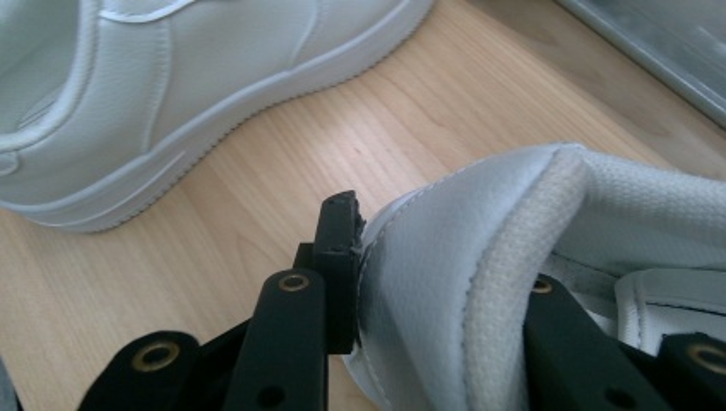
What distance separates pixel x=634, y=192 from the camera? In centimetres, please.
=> 8.1
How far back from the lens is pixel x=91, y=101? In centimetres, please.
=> 14.3
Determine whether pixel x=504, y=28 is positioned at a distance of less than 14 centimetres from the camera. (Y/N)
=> N.
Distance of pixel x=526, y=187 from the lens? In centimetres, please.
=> 7.3
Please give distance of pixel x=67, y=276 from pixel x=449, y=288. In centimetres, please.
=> 21.6
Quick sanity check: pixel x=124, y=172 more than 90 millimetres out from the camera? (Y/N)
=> Y.
